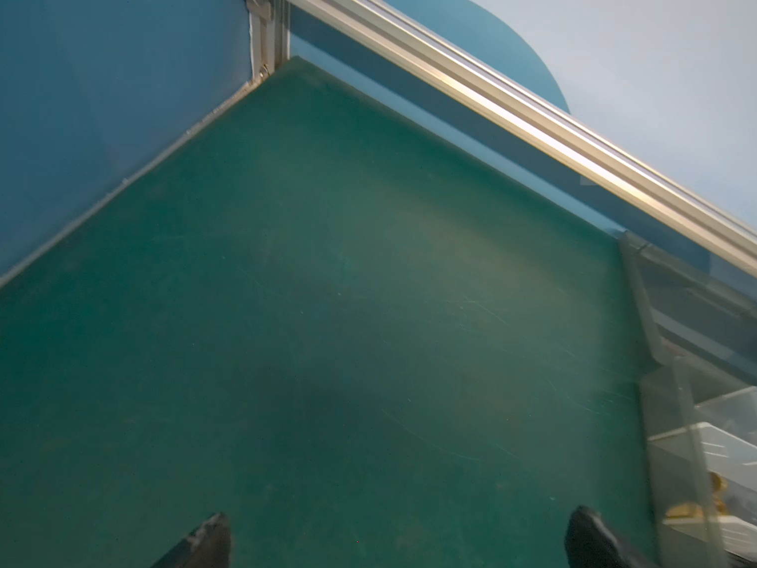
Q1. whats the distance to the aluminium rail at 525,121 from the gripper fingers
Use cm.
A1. That's about 36.6 centimeters.

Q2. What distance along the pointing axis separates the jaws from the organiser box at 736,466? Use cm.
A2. Roughly 12.1 centimeters.

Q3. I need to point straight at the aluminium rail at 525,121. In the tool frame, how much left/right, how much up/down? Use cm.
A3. Move the gripper 12.8 centimeters right and 9.5 centimeters up.

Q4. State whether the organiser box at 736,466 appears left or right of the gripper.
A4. Right!

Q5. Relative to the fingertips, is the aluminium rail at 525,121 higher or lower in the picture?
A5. The aluminium rail at 525,121 is higher in the picture.

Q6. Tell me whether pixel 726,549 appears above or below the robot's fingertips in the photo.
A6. Pixel 726,549 appears below the robot's fingertips in the photo.

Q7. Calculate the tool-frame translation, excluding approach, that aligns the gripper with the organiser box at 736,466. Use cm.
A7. To line the gripper up with the organiser box at 736,466 in its own frame, it should move 26.4 centimeters right and 13.3 centimeters down.

